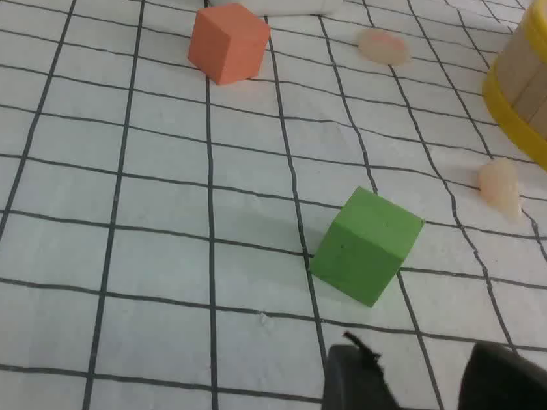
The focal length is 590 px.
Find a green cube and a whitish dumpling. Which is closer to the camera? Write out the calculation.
Green cube: pixel (366, 245), depth: about 25.5 cm
Whitish dumpling: pixel (499, 185), depth: about 36.5 cm
Comparison: 25.5 < 36.5
Closer: green cube
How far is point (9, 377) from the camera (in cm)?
21.4
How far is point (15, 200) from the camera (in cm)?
27.5
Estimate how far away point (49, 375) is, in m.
0.218
